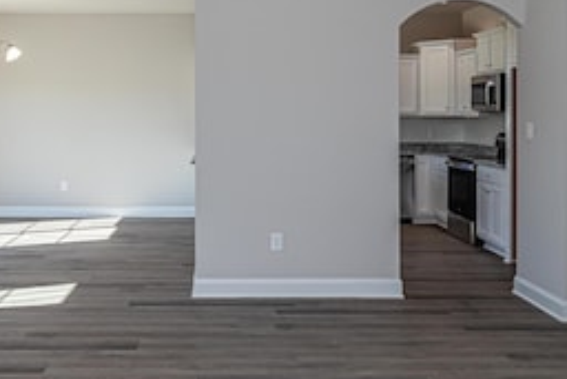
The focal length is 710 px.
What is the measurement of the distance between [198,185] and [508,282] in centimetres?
265

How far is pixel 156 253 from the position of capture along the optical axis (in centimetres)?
676

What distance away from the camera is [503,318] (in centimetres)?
502

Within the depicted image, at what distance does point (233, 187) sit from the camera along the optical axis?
5225 millimetres

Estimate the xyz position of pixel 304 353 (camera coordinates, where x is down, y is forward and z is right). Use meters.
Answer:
(0.92, 4.17, 0.10)

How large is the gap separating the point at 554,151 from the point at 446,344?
1572 mm

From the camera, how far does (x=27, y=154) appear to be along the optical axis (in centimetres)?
890

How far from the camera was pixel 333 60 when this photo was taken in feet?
17.1

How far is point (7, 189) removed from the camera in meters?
8.92

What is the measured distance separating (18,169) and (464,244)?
5481mm

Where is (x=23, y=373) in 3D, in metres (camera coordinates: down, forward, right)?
(0.96, 3.66, -1.37)

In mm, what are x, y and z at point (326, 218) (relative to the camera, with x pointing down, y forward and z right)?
(200, 5342, 298)

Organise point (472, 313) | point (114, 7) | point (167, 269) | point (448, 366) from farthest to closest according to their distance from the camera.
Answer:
point (114, 7) > point (167, 269) > point (472, 313) > point (448, 366)

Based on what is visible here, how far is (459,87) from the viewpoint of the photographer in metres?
8.73

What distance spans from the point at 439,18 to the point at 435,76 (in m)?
1.32

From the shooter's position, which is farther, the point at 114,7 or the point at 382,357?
the point at 114,7

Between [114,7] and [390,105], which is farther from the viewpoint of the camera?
[114,7]

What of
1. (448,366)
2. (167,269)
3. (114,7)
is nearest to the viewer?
(448,366)

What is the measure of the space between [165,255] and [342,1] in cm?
294

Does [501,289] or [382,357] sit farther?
[501,289]

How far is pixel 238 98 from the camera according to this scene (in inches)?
203

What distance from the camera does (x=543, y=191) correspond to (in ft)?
17.1

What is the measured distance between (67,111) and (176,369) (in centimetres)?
588
